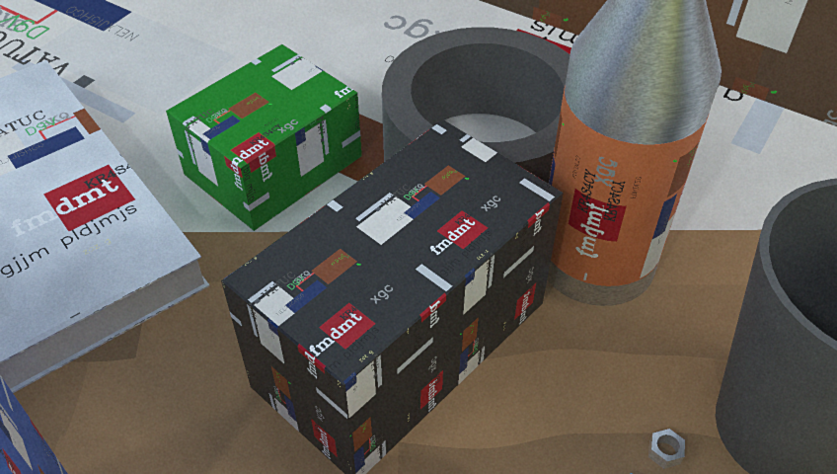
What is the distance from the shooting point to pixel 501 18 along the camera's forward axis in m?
0.548

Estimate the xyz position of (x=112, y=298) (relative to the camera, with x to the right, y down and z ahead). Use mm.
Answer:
(-133, 27, 371)

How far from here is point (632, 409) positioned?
1.183ft

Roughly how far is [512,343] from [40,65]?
305 mm

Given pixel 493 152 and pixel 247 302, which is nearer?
pixel 247 302

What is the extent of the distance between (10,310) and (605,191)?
255 mm

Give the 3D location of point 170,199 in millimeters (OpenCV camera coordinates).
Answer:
(-128, -19, 443)

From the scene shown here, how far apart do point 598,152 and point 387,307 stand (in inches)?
4.04

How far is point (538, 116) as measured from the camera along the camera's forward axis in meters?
0.465

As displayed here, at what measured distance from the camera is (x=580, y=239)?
0.368 meters

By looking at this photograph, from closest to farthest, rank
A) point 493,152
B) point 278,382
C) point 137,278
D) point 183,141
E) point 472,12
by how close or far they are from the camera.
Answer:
point 278,382 < point 493,152 < point 137,278 < point 183,141 < point 472,12

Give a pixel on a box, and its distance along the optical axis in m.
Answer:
[266, 134], 0.408 m

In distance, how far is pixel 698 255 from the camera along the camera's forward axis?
0.416m

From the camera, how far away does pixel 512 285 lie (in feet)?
1.159

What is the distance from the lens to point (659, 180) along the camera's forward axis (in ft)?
1.101

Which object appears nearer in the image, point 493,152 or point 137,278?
point 493,152

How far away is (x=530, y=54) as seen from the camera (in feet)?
1.454

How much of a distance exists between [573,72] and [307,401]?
0.521 feet
